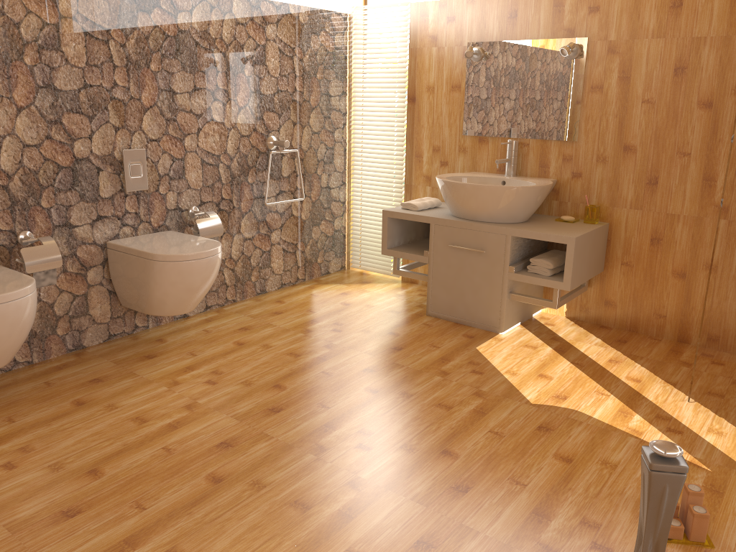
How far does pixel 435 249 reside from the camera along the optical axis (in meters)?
3.51

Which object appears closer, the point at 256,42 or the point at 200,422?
the point at 200,422

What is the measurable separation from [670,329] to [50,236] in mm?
3027

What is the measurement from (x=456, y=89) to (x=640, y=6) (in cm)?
107

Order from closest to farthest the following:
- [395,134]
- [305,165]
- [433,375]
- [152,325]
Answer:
[433,375]
[152,325]
[305,165]
[395,134]

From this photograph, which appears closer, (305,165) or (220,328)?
(220,328)

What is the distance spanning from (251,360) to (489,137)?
1.89 m

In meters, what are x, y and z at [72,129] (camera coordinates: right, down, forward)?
(-1.31, -0.65, 2.81)

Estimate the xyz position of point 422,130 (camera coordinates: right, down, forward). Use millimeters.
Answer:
(343, -909, 3981)

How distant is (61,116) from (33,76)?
19cm

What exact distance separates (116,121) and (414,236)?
5.93 feet

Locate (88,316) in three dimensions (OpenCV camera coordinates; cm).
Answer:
(-133, 19, 303)

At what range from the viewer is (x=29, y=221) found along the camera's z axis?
2.74m

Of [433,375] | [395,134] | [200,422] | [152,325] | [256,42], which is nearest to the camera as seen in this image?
[200,422]

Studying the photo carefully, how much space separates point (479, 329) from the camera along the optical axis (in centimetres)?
343

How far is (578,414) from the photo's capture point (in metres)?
2.52

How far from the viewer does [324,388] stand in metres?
2.70

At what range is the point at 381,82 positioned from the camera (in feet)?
13.4

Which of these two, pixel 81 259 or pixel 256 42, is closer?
pixel 81 259

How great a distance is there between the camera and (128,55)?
2.96 meters

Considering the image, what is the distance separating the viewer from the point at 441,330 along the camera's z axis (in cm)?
341

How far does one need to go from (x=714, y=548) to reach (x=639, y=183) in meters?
1.98

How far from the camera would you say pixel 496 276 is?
3315 millimetres
